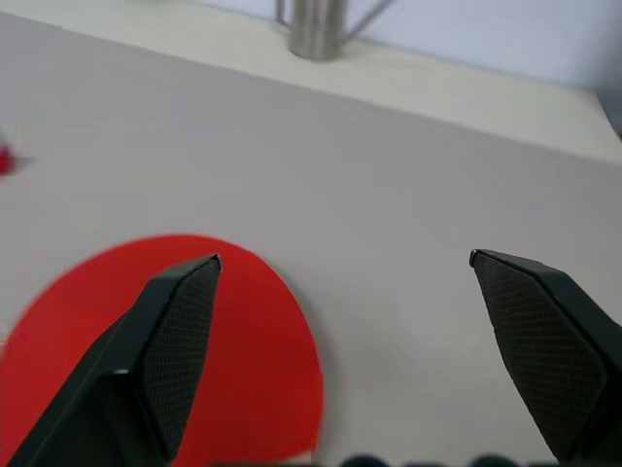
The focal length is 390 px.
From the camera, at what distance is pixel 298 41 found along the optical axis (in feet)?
1.623

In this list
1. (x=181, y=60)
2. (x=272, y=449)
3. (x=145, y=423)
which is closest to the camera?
(x=145, y=423)

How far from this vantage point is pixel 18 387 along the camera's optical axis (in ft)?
0.588

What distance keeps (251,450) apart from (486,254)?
0.135 meters

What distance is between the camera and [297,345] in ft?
0.676

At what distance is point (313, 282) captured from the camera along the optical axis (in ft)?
0.815

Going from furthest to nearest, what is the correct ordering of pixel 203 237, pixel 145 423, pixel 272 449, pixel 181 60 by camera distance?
pixel 181 60
pixel 203 237
pixel 272 449
pixel 145 423

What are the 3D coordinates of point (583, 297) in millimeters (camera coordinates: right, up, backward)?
(52, -12, -71)

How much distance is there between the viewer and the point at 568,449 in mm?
66

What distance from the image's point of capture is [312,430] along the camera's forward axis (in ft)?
0.584

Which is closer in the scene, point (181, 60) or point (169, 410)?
point (169, 410)

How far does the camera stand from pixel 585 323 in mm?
65

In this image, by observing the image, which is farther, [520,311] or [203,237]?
[203,237]

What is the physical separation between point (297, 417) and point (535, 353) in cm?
13.3

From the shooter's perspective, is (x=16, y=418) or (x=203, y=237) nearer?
(x=16, y=418)

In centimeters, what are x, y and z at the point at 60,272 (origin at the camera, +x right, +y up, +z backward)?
(-14.9, -2.4, -23.1)

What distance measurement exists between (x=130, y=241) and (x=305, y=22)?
0.372 meters

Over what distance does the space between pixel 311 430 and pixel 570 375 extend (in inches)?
5.42

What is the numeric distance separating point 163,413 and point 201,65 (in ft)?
1.500

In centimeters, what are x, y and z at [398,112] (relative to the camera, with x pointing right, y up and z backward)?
(10.5, 13.7, -43.4)

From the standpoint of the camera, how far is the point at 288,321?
0.710ft

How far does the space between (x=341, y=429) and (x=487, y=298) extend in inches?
4.82

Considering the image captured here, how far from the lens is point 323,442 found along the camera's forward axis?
0.599ft
